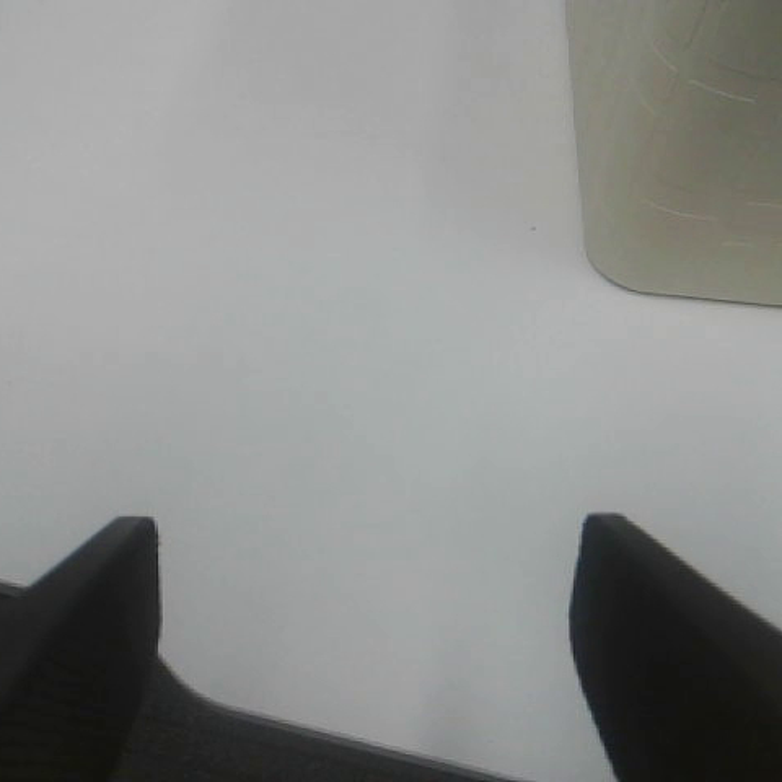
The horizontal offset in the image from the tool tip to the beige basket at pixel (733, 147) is 15.8 cm to the right.
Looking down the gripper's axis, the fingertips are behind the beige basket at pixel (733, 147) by 24.8 cm.
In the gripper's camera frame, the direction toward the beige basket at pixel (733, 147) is up.
